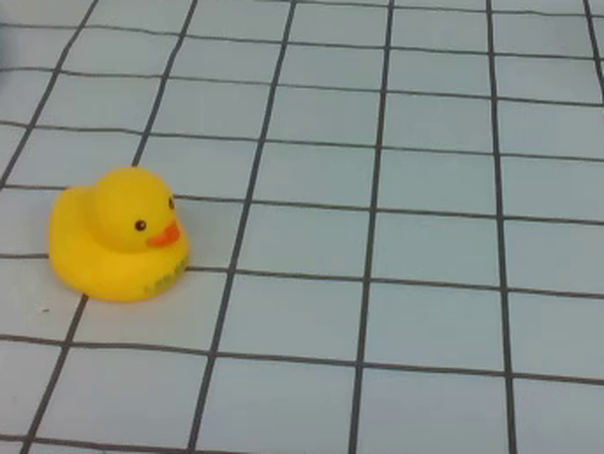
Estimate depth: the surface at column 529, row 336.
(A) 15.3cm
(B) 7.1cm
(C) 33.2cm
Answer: (C) 33.2cm
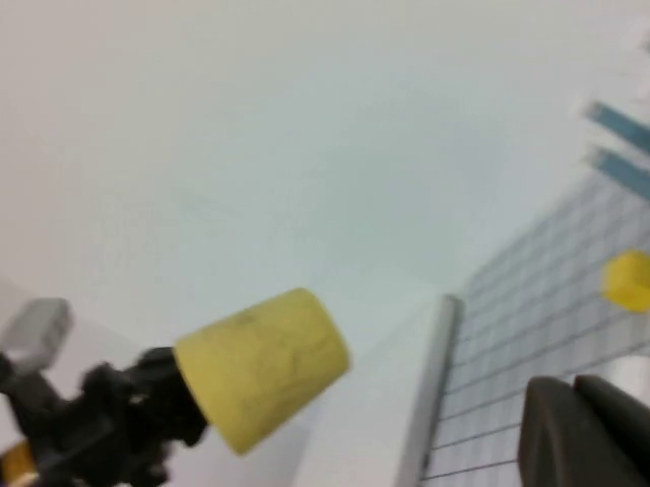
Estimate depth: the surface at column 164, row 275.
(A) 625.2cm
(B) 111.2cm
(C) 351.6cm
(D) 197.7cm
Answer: (B) 111.2cm
